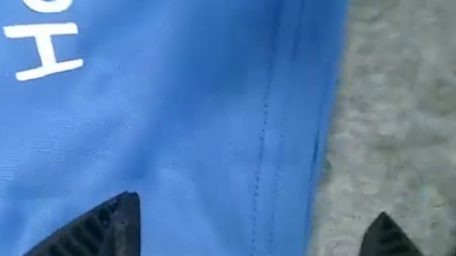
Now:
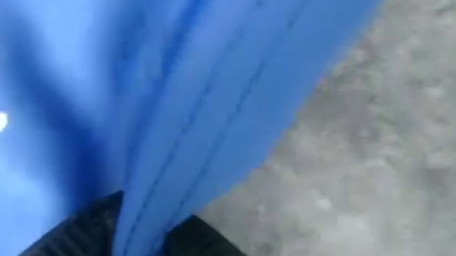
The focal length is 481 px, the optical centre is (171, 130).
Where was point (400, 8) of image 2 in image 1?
[345, 18]
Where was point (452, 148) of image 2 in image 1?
[392, 122]
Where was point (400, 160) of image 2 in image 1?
[356, 133]
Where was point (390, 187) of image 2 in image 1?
[351, 156]
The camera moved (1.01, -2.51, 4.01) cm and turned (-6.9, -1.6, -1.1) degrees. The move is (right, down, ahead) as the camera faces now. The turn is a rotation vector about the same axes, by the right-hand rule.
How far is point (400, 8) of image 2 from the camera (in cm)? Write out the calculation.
In image 1: (345, 18)
Lens distortion: small
With the camera's turn undone = (345, 18) rotated by (6.9, 1.6, 1.1) degrees = (370, -43)
Parallax in y = -43 - 8 = -51 px
Pixels from centre = -43 - 130 = -173 px
Depth = (focal length * move down - pixels from centre * move ahead) / parallax = (481 * (-2.51) - (-173) * 4.01) / (-51) = (-1207.31 - (-693.73)) / (-51) = -513.58 / (-51) = 10.1 cm
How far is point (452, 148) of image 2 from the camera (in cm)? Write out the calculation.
In image 1: (392, 122)
Lens distortion: small
With the camera's turn undone = (392, 122) rotated by (6.9, 1.6, 1.1) degrees = (411, 68)
Parallax in y = 68 - 148 = -80 px
Pixels from centre = 68 - 130 = -62 px
Depth = (focal length * move down - pixels from centre * move ahead) / parallax = (481 * (-2.51) - (-62) * 4.01) / (-80) = (-1207.31 - (-248.62)) / (-80) = -958.69 / (-80) = 12.0 cm
